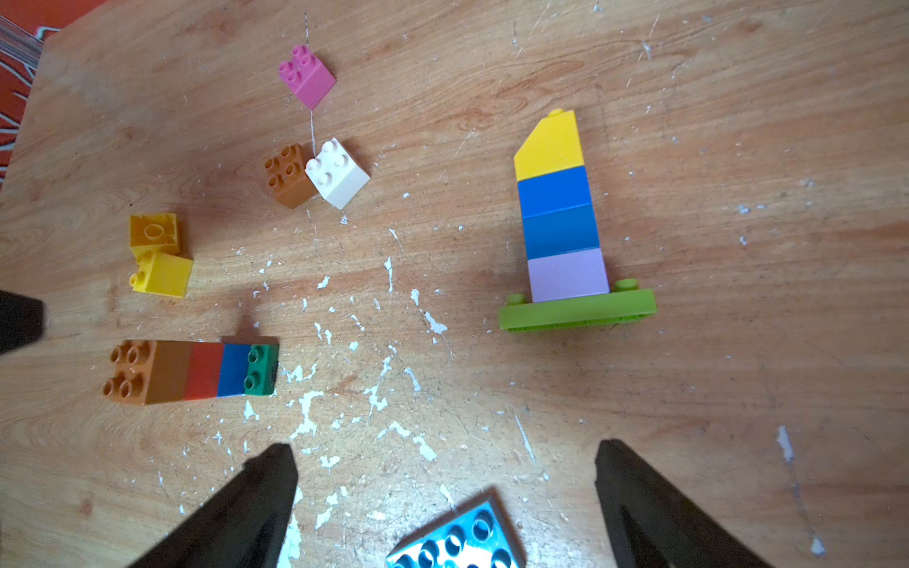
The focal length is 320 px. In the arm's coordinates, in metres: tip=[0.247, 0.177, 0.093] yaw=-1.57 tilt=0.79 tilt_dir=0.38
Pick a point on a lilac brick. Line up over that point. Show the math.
Lilac brick: at (569, 275)
Where the gripper would land: (499, 418)
Offset right in the picture ≈ 0.040 m
Offset up in the picture ≈ 0.062 m
Picture right, in the arm's axes = (cos(yaw), sin(yaw)) = (cos(-1.57), sin(-1.57)) = (0.001, -1.000)
Picture up, in the arm's axes = (-sin(yaw), cos(yaw)) = (1.000, 0.001)
Move = offset right × picture right + offset up × picture up = 0.040 × (0.001, -1.000) + 0.062 × (1.000, 0.001) = (0.062, -0.040) m
New position = tip + move = (0.247, 0.177) + (0.062, -0.040) = (0.309, 0.137) m
Distance to move = √(0.062² + (-0.040)²) = 0.074 m
Lined up before moving (within 0.02 m)? 0.074 ≥ 0.02, so no
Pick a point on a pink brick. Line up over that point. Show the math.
Pink brick: at (304, 74)
Where the gripper would land: (499, 418)
Offset right in the picture ≈ -0.143 m
Offset up in the picture ≈ 0.233 m
Picture right, in the arm's axes = (cos(yaw), sin(yaw)) = (cos(-1.57), sin(-1.57)) = (0.001, -1.000)
Picture up, in the arm's axes = (-sin(yaw), cos(yaw)) = (1.000, 0.001)
Move = offset right × picture right + offset up × picture up = -0.143 × (0.001, -1.000) + 0.233 × (1.000, 0.001) = (0.233, 0.143) m
New position = tip + move = (0.247, 0.177) + (0.233, 0.143) = (0.480, 0.320) m
Distance to move = √(0.233² + 0.143²) = 0.273 m
Lined up before moving (within 0.02 m)? 0.273 ≥ 0.02, so no
